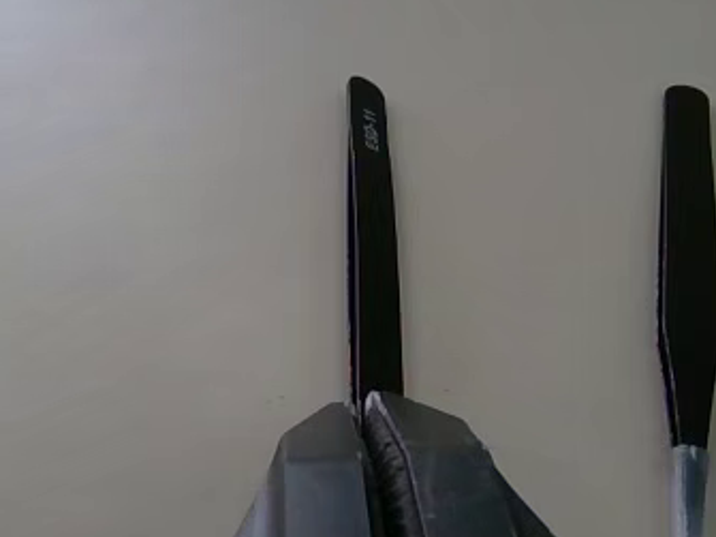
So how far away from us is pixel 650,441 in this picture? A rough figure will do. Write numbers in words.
Nine centimetres
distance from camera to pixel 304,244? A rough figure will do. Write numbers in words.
Eleven centimetres
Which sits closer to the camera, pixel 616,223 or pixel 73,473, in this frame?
Pixel 73,473
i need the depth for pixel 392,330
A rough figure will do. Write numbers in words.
Ten centimetres
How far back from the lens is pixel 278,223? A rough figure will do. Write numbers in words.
Eleven centimetres
